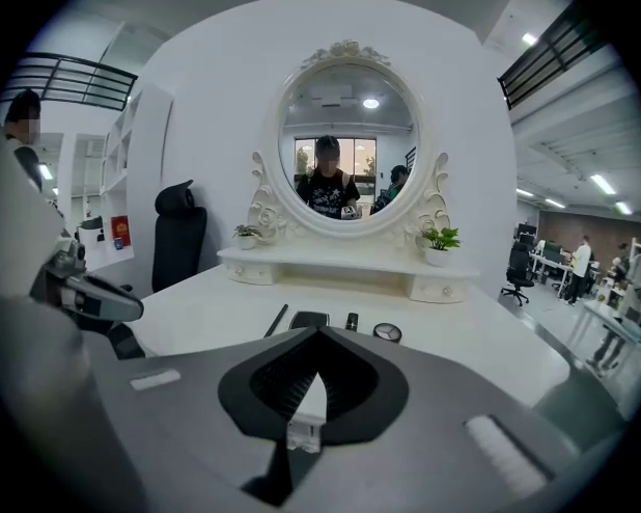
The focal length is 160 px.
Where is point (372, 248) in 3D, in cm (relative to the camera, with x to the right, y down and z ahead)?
(16.1, -2.4, 46.6)

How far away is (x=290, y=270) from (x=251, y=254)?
15.0 centimetres

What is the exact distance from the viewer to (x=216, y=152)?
56.8cm

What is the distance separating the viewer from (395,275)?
0.46 metres

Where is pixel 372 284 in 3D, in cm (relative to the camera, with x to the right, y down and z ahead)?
(16.1, 8.5, 46.6)

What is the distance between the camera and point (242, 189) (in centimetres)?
57.7

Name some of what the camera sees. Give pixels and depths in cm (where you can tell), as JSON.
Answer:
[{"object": "ornate oval mirror", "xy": [349, 144]}, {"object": "drawer shelf", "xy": [346, 275], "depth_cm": 49.2}]

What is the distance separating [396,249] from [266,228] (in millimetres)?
426

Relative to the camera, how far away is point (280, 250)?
1.565 feet

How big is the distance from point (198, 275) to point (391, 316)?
612mm

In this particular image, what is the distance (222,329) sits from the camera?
9.92 inches

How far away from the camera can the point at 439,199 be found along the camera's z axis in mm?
378

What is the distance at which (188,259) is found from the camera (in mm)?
584

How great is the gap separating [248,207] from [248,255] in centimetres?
27.9

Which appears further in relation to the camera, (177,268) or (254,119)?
(177,268)

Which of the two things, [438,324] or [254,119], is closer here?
[438,324]

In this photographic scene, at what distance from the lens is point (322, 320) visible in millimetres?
274
